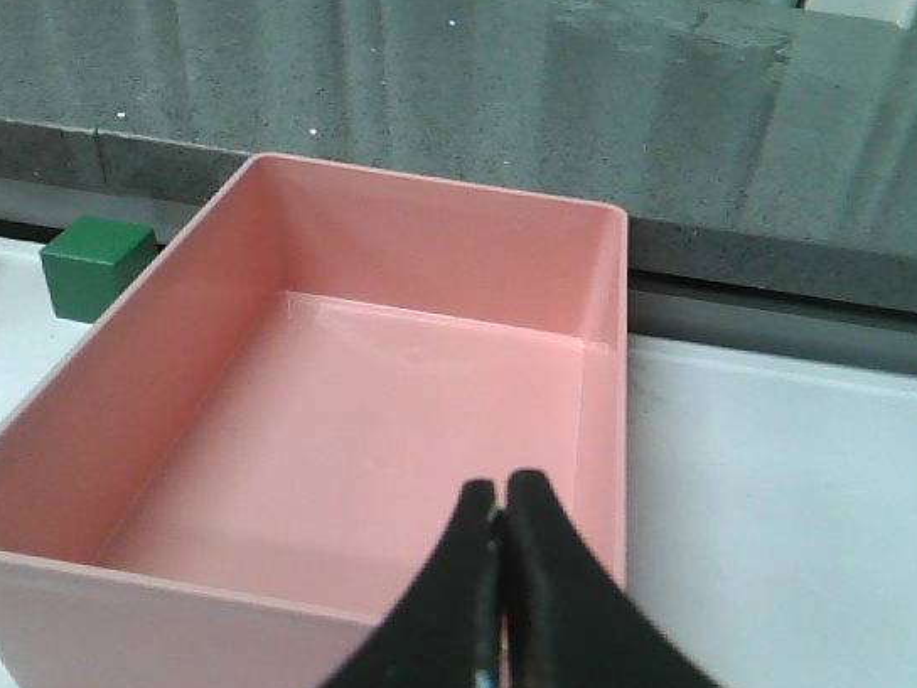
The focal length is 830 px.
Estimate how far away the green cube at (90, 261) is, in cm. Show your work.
True span: about 6.8 cm
Edges: (52, 300), (129, 223)
Span in pixels = sqrt((129 - 52)^2 + (300 - 223)^2) = 109 px
Distance = focal length * true span / span in pixels = 830 * 6.8 / 109 = 51.8 cm
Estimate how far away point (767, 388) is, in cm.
55.8
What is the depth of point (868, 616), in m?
0.416
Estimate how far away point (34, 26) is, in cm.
68.7
